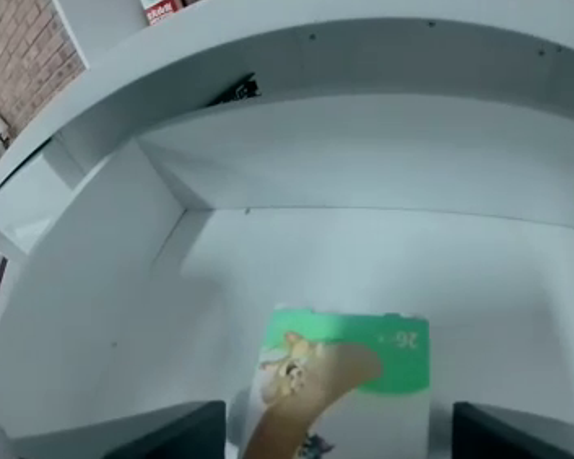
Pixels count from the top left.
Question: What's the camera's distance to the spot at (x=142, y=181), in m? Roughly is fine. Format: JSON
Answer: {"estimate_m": 0.19}

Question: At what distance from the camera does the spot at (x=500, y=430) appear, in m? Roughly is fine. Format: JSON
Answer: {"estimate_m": 0.03}

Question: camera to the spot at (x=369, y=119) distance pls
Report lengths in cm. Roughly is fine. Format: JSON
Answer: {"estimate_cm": 12}

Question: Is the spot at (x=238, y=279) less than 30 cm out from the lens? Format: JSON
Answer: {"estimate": true}

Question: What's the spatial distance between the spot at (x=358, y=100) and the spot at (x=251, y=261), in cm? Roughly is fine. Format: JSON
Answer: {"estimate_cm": 11}

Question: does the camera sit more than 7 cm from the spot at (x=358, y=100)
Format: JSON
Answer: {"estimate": true}

